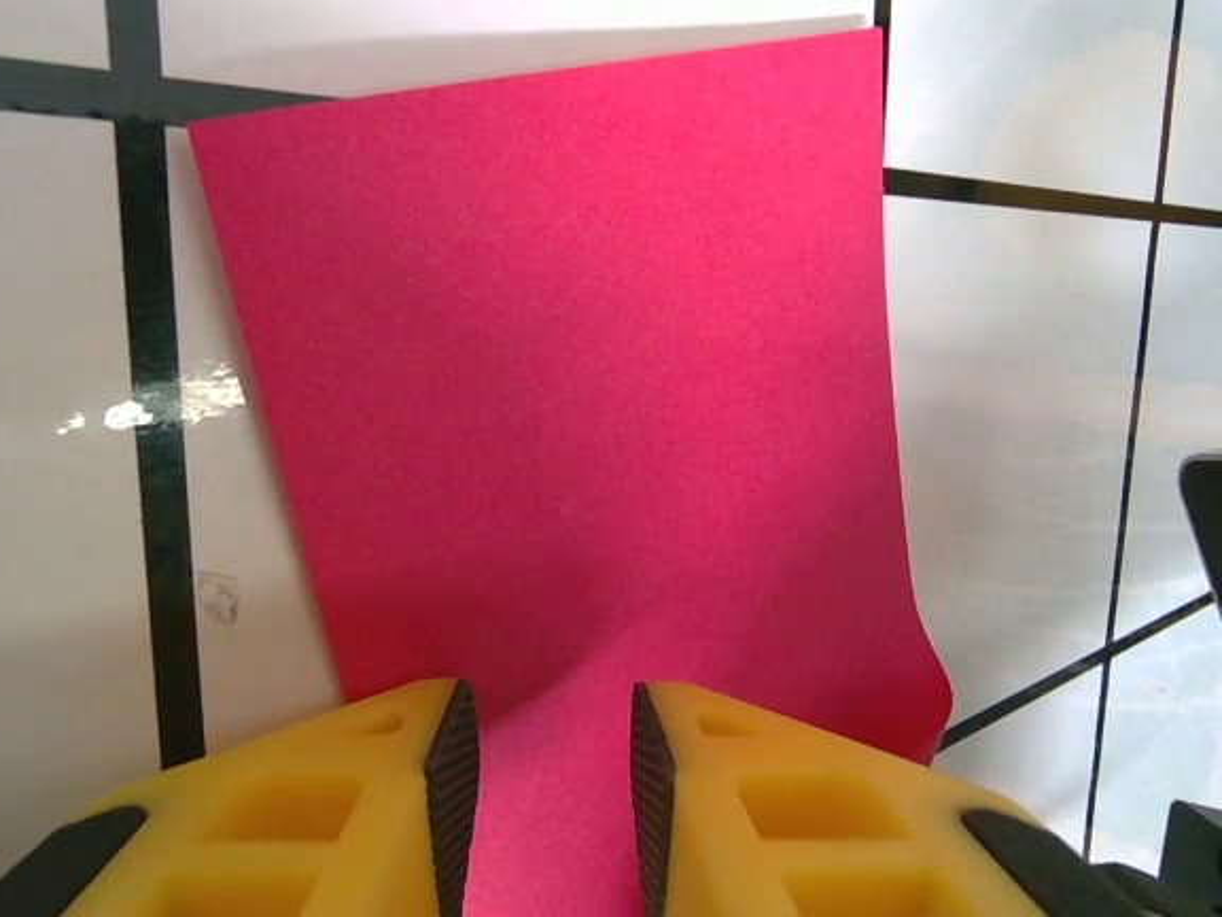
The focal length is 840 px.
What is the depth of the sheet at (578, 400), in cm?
10.3
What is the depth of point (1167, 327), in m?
0.190
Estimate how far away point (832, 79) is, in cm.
11.5
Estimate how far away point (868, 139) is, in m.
0.120
